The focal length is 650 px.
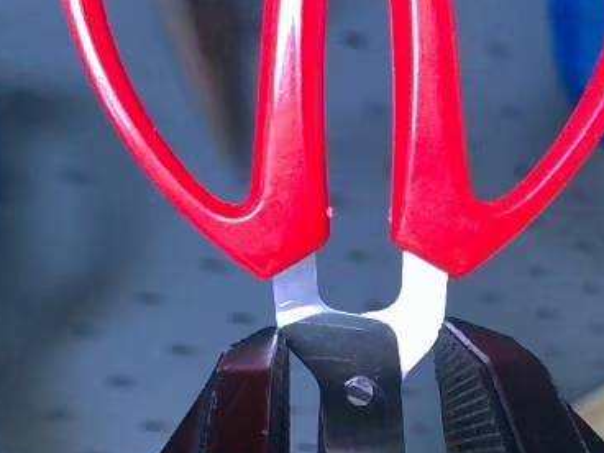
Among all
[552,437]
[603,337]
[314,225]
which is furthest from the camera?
[603,337]

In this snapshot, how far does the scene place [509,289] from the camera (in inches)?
11.72

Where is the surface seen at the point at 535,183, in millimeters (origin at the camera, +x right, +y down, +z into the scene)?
(33, -6, 92)

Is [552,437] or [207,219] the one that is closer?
[552,437]

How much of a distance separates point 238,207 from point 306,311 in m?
0.019

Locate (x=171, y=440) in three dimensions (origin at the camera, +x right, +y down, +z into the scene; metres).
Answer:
(-0.015, 0.024, 0.072)

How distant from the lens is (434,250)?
88 mm

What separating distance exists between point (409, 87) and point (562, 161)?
0.026 metres

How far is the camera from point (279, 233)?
8.9 centimetres

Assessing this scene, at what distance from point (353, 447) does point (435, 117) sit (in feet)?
0.162

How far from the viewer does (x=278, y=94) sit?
0.279 ft

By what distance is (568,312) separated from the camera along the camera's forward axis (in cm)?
31.8

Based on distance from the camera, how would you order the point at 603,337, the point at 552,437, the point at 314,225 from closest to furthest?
the point at 552,437 → the point at 314,225 → the point at 603,337

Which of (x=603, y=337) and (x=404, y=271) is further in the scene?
(x=603, y=337)

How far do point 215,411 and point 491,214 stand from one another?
45mm

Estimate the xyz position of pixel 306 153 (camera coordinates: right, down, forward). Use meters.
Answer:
(0.000, -0.009, 0.086)

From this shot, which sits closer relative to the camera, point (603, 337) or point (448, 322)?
point (448, 322)

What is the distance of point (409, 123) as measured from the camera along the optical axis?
0.086 m

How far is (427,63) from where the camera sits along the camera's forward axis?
0.275ft

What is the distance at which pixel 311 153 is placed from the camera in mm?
86

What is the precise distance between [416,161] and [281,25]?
0.024m

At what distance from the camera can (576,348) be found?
0.330 meters
